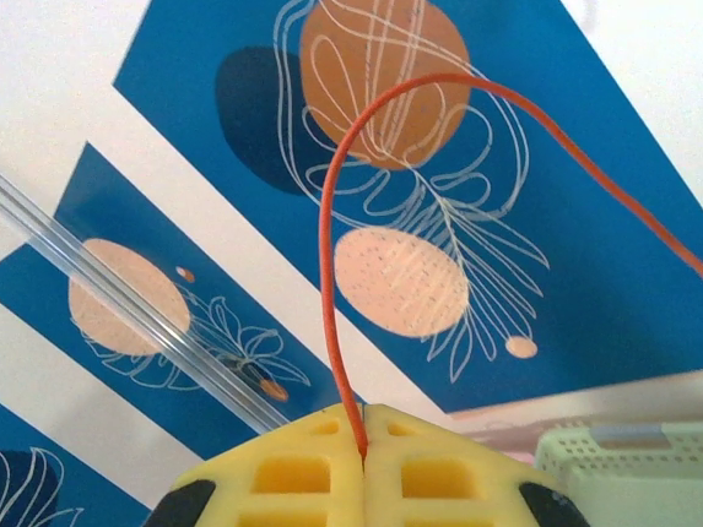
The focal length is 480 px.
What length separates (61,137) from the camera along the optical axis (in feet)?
2.16

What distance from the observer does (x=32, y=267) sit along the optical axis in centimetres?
80.5

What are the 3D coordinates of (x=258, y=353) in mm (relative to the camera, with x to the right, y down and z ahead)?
(-158, 153, 826)

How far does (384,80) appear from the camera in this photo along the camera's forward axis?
0.41 metres

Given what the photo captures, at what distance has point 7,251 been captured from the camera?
0.79 meters

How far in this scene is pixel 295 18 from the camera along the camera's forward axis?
405 millimetres

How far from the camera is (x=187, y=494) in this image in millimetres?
63

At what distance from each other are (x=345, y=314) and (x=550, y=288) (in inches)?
10.67

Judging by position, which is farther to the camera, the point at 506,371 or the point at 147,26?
the point at 506,371

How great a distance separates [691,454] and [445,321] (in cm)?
28.5

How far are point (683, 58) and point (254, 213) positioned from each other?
0.45m

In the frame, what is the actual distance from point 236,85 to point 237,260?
0.26m

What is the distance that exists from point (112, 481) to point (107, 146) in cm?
52.2

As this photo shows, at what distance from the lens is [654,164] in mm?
359

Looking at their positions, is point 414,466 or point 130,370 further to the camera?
point 130,370

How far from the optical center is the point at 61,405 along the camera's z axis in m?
0.77

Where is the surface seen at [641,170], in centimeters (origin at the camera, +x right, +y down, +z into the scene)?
(22.5, -7.2, 36.7)

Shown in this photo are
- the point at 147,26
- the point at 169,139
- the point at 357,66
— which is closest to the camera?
the point at 357,66

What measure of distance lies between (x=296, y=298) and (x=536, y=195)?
1.199 ft

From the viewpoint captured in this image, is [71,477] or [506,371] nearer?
[506,371]

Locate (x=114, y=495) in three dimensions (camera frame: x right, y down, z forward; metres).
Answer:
(-0.373, 0.367, 0.766)

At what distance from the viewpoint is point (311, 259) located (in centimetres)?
60.2

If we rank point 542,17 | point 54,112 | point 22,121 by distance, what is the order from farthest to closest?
point 22,121 > point 54,112 > point 542,17
